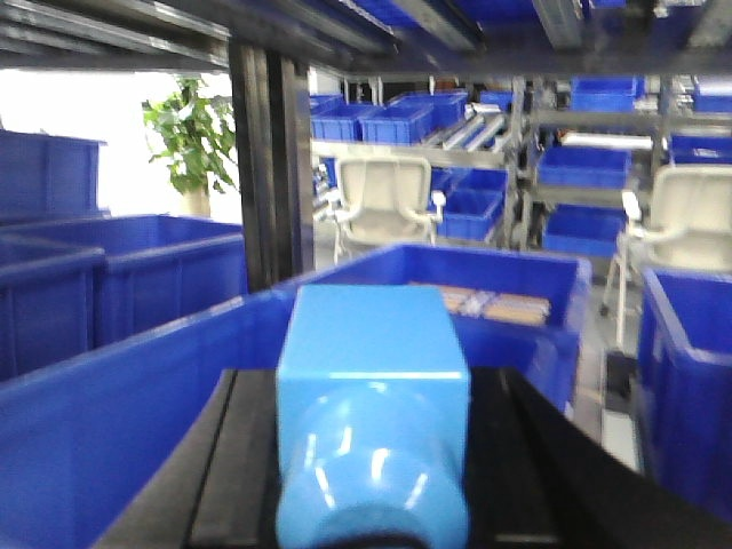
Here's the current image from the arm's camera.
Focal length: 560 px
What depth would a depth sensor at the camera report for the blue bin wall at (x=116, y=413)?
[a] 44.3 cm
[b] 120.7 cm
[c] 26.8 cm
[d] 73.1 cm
a
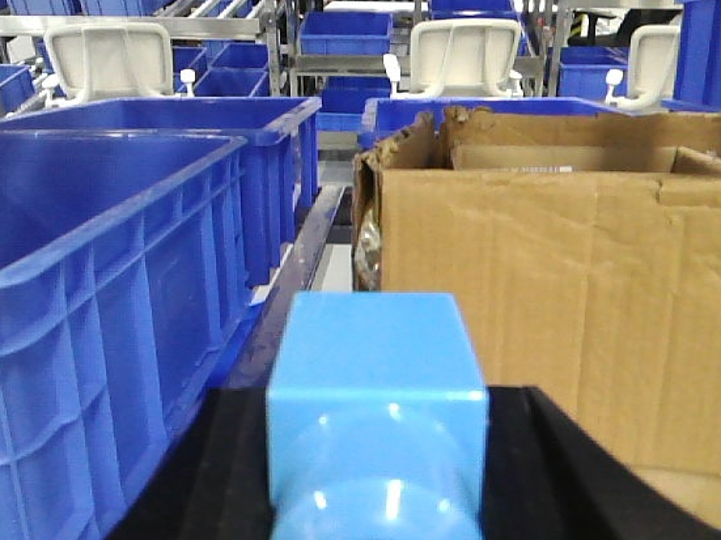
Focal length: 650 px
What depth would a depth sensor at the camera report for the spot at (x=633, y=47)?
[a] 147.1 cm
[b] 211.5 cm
b
